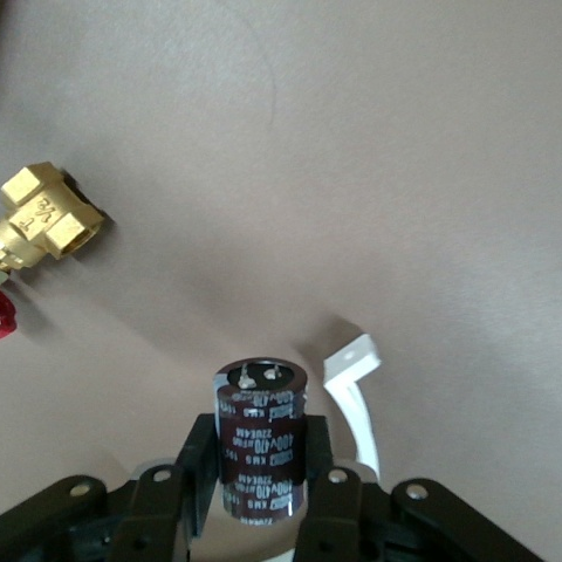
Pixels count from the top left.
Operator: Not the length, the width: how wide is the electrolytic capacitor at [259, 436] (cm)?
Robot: About 2.8 centimeters across.
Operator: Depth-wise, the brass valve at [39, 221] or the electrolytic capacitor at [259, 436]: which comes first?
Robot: Closer: the electrolytic capacitor
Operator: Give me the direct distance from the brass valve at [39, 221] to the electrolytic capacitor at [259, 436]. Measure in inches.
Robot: Straight line: 5.0 inches.
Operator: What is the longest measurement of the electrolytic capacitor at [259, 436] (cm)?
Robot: I'd put the electrolytic capacitor at [259, 436] at 5.4 centimeters.
